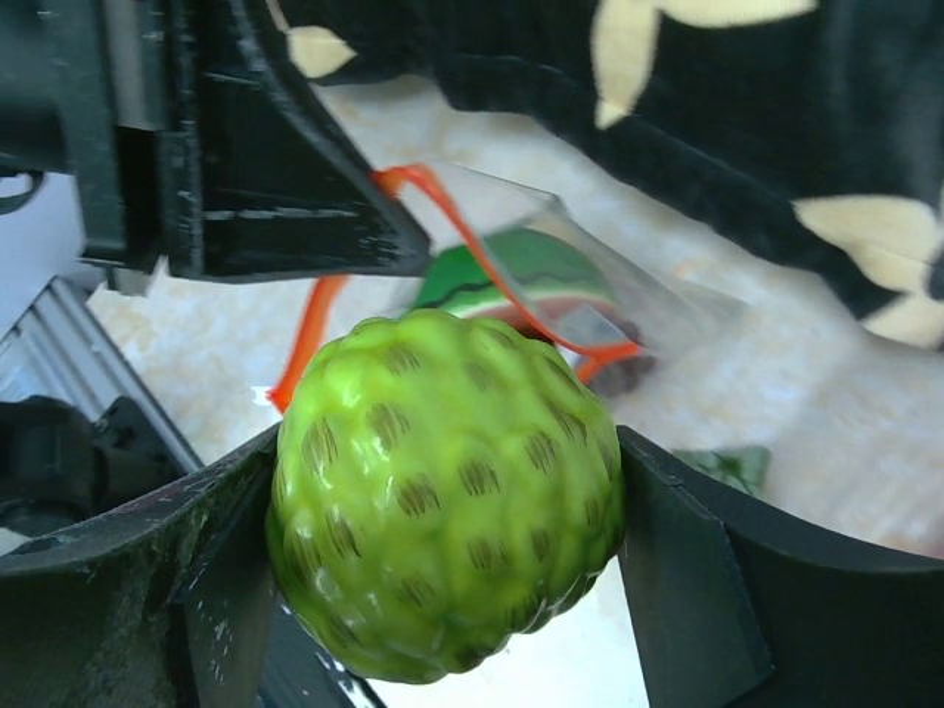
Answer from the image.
[request] Grasp planning: width of the bumpy green ball?
[reply] The bumpy green ball measures 7.0cm across.
[request] Checking: how far is the bumpy green ball from my camera right now?
[reply] The camera is separated from the bumpy green ball by 9.4cm.
